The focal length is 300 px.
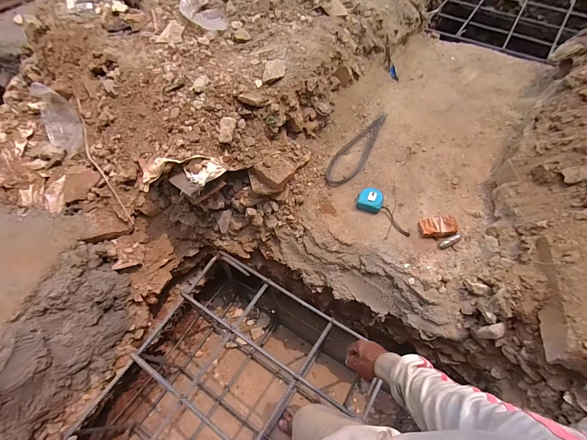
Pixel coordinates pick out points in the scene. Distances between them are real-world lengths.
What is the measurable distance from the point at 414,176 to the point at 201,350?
1.17 meters

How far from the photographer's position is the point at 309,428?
0.72m

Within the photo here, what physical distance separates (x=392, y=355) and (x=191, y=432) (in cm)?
104.3

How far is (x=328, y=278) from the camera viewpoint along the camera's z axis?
1.02 meters

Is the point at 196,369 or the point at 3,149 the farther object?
the point at 196,369

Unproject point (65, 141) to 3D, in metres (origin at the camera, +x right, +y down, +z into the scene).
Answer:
(-0.816, -0.280, 1.088)

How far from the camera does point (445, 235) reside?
37.02 inches

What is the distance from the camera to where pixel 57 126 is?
110.9 centimetres

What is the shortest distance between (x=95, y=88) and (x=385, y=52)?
3.863 feet

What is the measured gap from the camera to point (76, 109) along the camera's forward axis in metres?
1.11

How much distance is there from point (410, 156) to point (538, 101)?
2.136ft

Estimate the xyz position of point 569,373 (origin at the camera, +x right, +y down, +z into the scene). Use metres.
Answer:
(0.635, 0.353, 0.700)

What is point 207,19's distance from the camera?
112.6 centimetres

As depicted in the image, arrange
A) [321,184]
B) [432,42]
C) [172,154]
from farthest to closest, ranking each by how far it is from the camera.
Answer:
[432,42] > [321,184] > [172,154]

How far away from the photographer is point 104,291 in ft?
3.14

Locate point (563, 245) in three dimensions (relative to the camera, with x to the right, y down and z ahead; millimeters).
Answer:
(668, 63, 752)

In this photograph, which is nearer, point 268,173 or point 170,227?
point 268,173

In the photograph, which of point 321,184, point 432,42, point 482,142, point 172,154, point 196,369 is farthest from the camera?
point 432,42

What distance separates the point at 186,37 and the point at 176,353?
4.167ft

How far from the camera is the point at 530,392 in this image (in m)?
0.80

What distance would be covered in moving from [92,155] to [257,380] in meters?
1.11

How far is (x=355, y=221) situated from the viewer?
98.9 centimetres

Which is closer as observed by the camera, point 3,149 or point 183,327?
point 3,149
